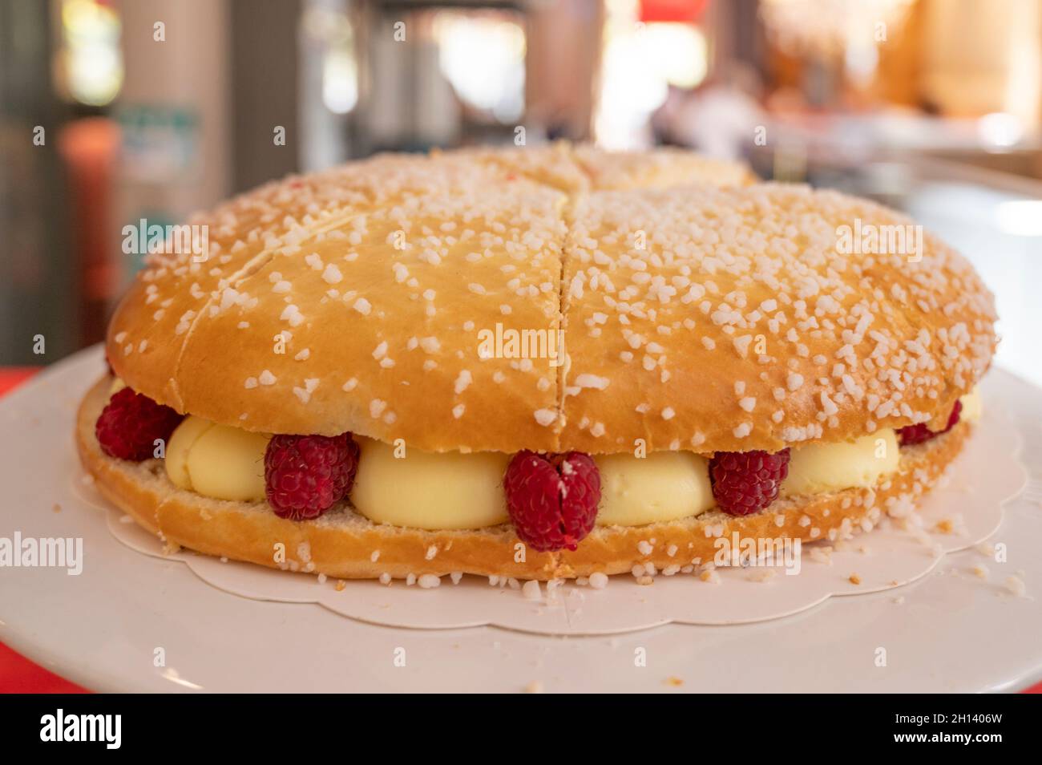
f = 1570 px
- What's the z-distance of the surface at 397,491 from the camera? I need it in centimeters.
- approximately 38.7 cm
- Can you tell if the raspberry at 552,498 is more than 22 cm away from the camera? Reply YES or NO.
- YES
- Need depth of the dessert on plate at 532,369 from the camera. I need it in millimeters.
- approximately 379 mm
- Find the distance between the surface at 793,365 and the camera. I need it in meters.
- approximately 0.388 m
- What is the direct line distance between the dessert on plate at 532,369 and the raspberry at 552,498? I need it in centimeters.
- approximately 3.2 cm
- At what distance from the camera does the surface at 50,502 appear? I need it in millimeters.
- approximately 421 mm
